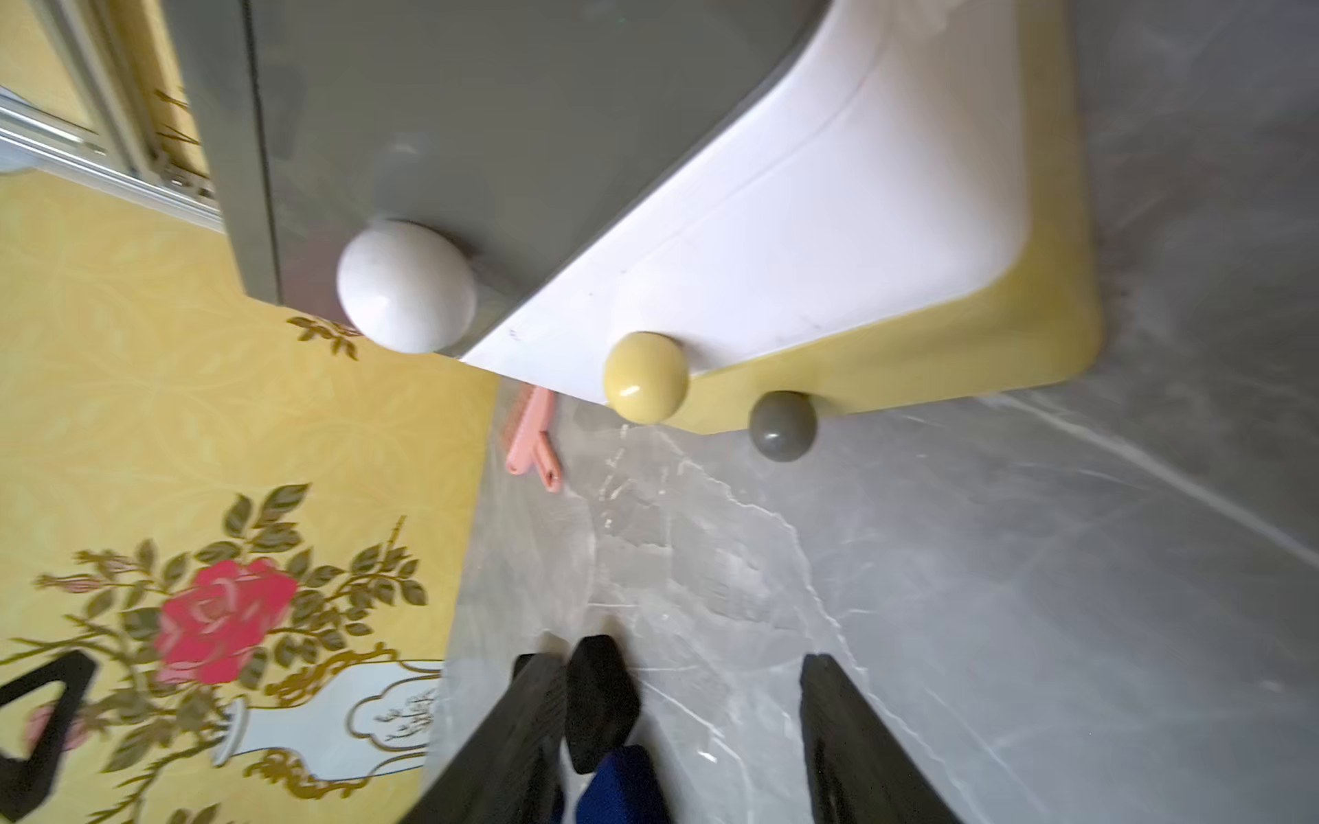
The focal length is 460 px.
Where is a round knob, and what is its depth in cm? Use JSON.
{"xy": [648, 379], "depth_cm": 15.0}
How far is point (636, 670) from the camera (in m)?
0.29
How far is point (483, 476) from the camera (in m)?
0.63
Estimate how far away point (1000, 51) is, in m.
0.10
